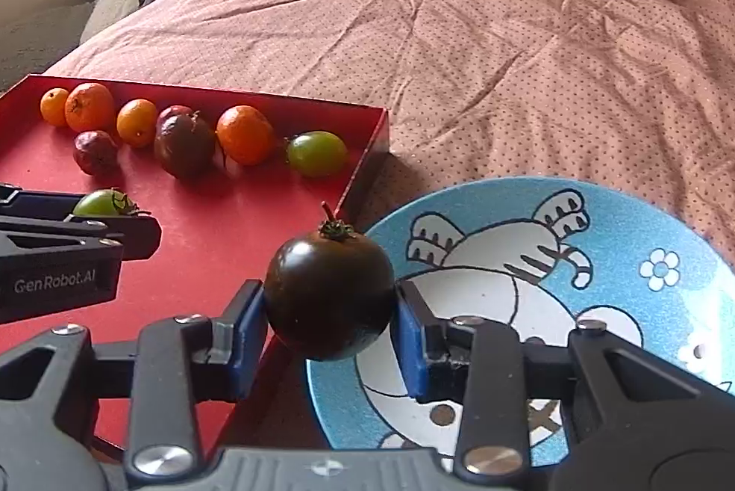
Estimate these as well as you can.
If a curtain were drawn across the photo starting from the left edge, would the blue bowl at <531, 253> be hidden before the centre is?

no

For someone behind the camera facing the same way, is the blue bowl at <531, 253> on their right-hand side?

yes

